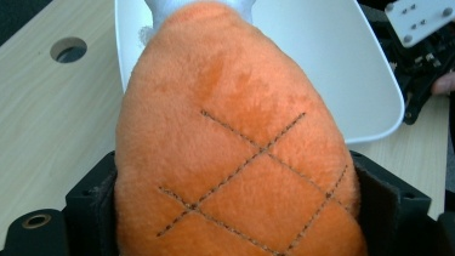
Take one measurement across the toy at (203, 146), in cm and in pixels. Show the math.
Actual size ≈ 6.6 cm
Edge pixels: (115, 146), (346, 146)
Apparent size = 346 - 115 = 231 px
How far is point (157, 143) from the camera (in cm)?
6.7
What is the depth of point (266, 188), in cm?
6.4
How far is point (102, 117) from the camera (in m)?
0.324
